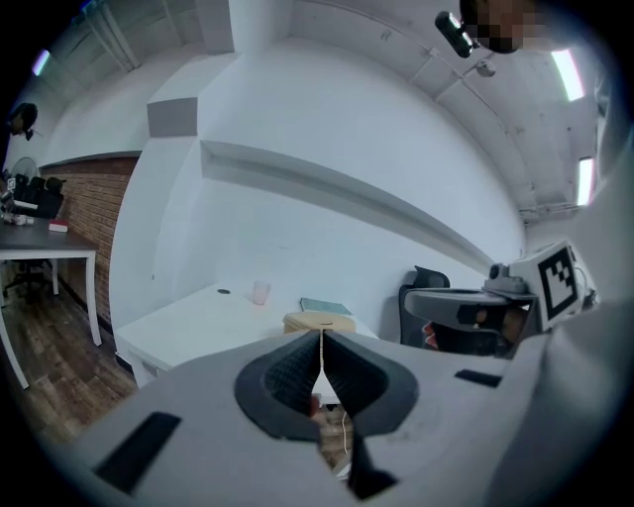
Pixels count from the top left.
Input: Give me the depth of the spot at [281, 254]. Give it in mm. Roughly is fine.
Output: 800
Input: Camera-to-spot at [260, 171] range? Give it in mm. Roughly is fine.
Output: 773
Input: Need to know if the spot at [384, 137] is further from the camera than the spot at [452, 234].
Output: No
